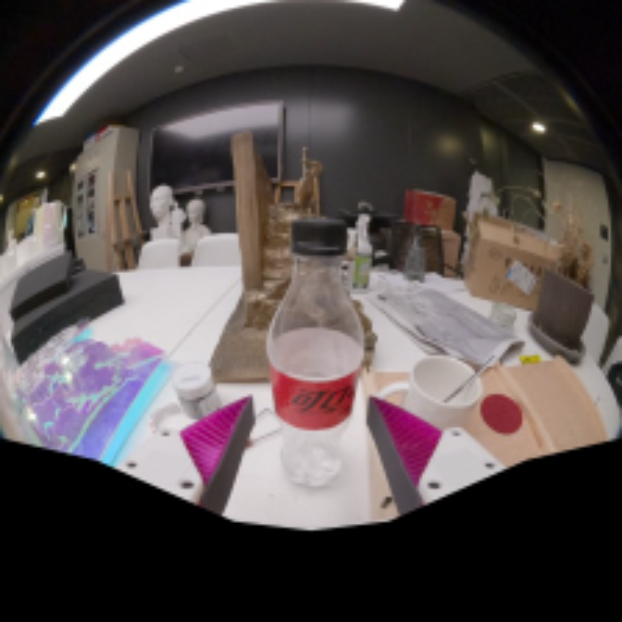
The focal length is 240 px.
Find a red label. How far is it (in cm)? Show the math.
Location: (306, 404)
Edges: (275, 398), (350, 400)
Apparent size = sqrt((350 - 275)**2 + (400 - 398)**2) = 75 px
True size ~ 4.6 cm
Distance from the camera = focal length * true size / apparent size = 240 * 4.6 / 75 = 14.7 cm
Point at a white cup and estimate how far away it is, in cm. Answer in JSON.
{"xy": [431, 381], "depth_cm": 27.4}
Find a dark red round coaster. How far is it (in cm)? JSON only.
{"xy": [501, 412], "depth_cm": 25.9}
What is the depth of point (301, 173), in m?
2.005
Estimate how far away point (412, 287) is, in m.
0.736
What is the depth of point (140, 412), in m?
0.250
